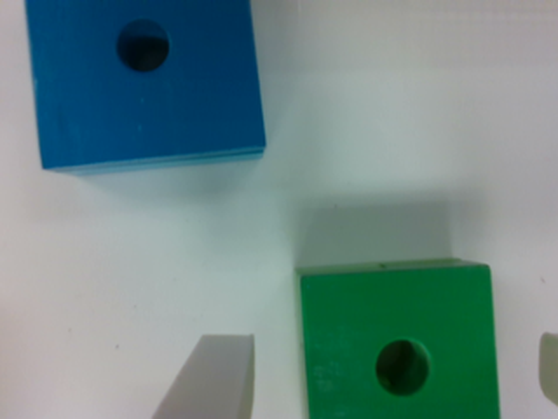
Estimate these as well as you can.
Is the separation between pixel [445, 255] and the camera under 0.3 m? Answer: yes
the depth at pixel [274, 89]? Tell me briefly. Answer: From where the picture was taken, pixel [274, 89] is about 0.197 m away.
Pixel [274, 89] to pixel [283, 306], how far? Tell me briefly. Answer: Measured point to point, pixel [274, 89] and pixel [283, 306] are 0.079 m apart.
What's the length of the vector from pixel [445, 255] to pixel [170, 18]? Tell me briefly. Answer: Taking depth into account, pixel [445, 255] and pixel [170, 18] are 0.126 m apart.
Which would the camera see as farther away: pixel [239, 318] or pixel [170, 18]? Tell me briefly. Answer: Comparing pixel [239, 318] with pixel [170, 18], the object at greater depth is pixel [239, 318].
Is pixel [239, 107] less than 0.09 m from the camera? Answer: no
